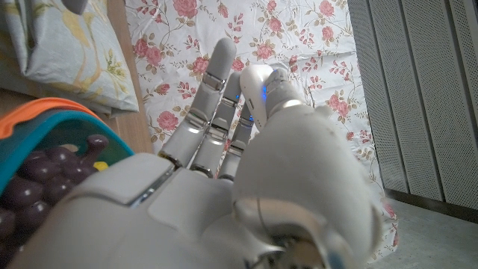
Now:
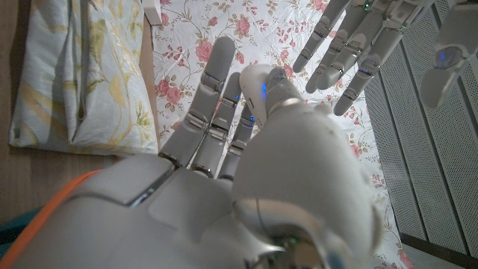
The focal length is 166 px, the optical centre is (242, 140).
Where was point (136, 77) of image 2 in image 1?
[101, 21]
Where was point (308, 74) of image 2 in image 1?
[298, 27]
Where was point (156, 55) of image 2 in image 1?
[129, 11]
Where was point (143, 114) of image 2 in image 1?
[114, 63]
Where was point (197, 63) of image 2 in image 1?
[176, 19]
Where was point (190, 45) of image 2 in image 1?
out of view
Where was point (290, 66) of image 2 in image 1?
[278, 18]
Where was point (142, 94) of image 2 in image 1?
[111, 42]
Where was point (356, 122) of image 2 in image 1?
[346, 78]
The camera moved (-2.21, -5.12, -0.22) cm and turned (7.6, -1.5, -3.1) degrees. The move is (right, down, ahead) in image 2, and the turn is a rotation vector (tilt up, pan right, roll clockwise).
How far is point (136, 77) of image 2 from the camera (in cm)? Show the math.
Match in image 1: (101, 21)
Lens distortion: small, but non-square pixels can throw off triangulation
Estimated depth ≈ 32.3 cm
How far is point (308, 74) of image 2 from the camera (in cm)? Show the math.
Match in image 1: (298, 27)
Lens distortion: small, but non-square pixels can throw off triangulation
Estimated depth ≈ 69.1 cm
